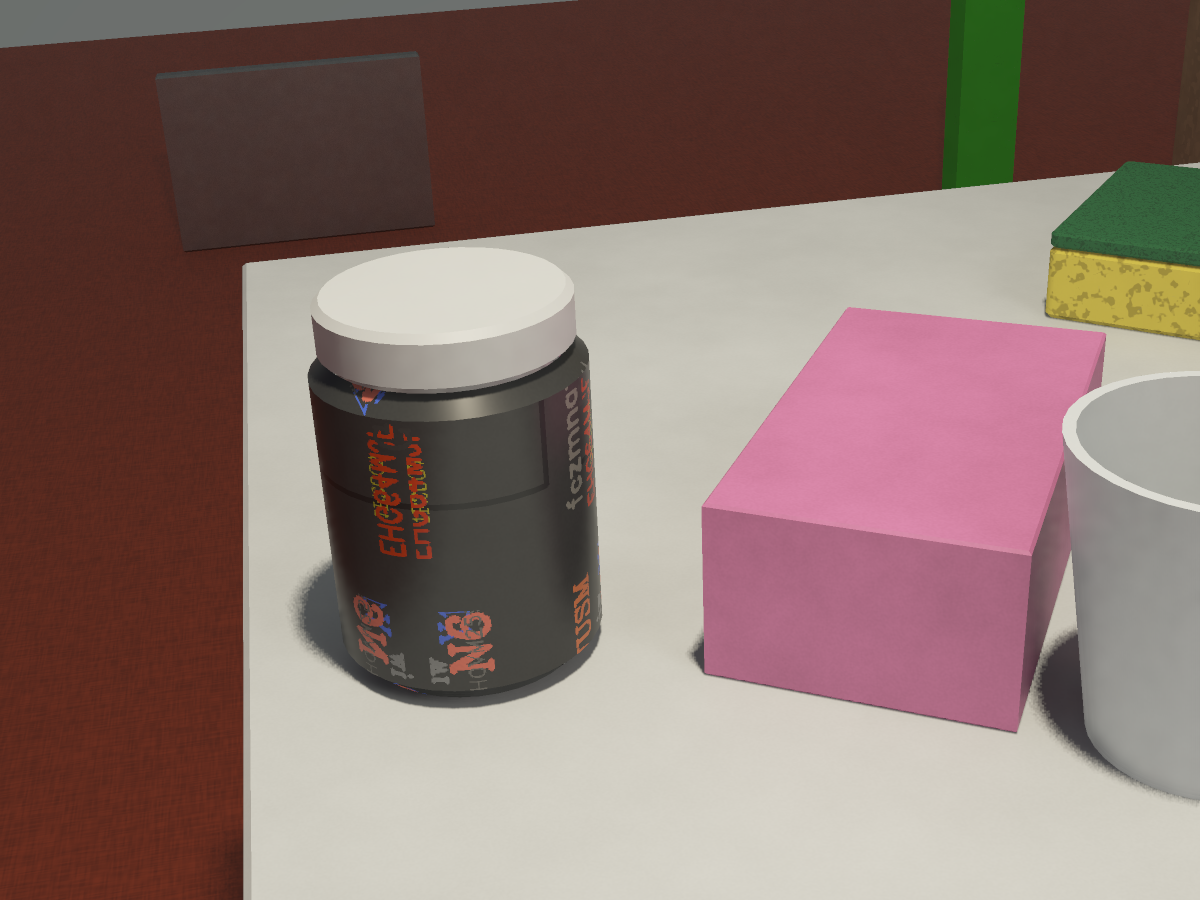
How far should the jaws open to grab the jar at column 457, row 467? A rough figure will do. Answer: approx. 7 cm
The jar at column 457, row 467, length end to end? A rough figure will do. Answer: approx. 12 cm
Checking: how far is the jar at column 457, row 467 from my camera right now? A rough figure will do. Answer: approx. 38 cm
